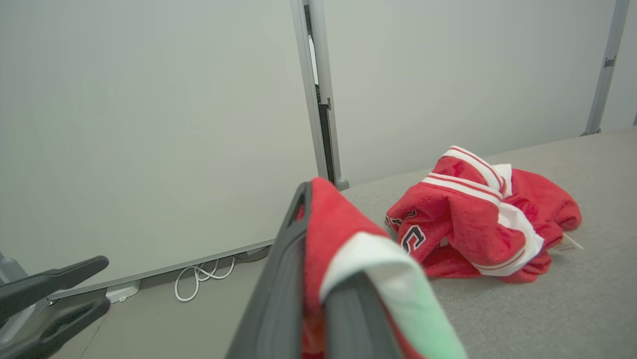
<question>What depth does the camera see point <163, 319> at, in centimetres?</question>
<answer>70.2 centimetres.</answer>
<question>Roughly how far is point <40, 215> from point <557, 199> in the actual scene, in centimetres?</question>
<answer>112.2 centimetres.</answer>
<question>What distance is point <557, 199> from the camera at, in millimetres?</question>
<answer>287 millimetres.</answer>
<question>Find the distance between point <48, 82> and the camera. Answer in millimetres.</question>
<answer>529 millimetres.</answer>
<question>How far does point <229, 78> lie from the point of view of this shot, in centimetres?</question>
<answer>62.2 centimetres.</answer>
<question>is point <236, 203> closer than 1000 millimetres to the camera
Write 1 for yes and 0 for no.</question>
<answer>1</answer>
